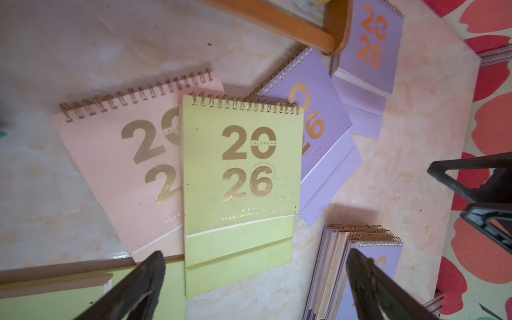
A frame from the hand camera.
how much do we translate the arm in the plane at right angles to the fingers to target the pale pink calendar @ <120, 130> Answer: 0.125 m to the left / 0.033 m up
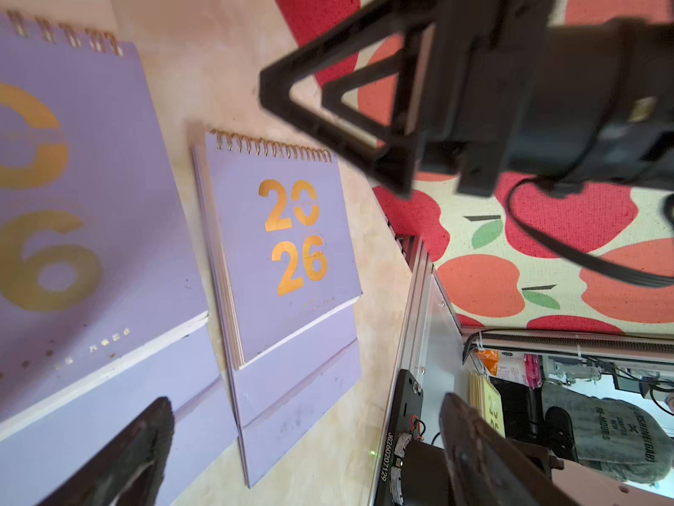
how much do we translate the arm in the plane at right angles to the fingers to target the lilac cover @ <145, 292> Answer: 0.078 m to the left / 0.006 m up
